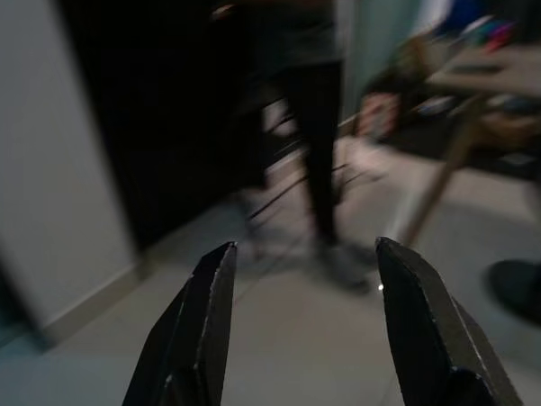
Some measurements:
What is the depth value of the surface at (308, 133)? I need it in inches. Approximately 42.0 in.
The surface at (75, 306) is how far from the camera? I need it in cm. It's roughly 106.4 cm from the lens.
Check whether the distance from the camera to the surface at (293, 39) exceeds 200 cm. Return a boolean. false
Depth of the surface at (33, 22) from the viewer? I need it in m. Approximately 0.832 m.
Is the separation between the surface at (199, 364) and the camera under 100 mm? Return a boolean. true
